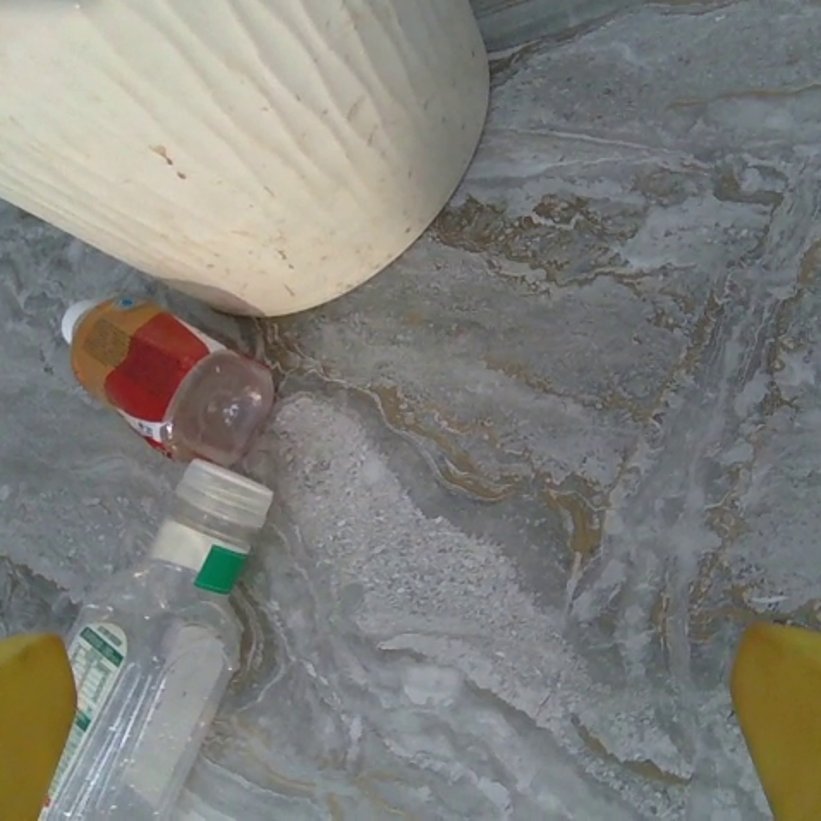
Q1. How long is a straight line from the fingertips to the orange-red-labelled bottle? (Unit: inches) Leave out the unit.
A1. 8.9

